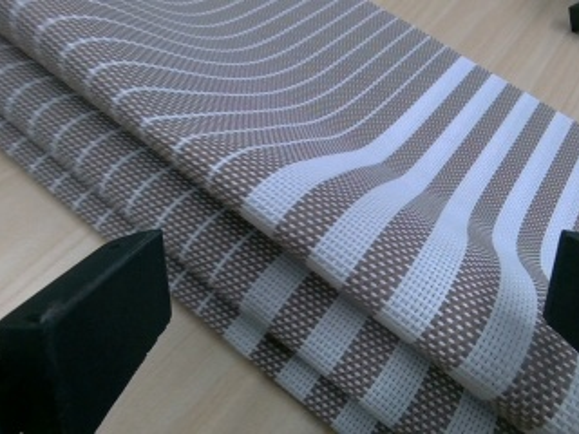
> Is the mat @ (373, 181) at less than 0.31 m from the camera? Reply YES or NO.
YES
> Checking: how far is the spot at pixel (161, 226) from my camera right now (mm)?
134 mm
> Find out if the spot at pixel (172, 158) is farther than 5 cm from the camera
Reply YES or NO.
YES
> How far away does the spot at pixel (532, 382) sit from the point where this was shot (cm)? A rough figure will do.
9 cm
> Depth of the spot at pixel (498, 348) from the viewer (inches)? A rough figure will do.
4 in
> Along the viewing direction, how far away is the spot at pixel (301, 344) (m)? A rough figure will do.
0.12 m
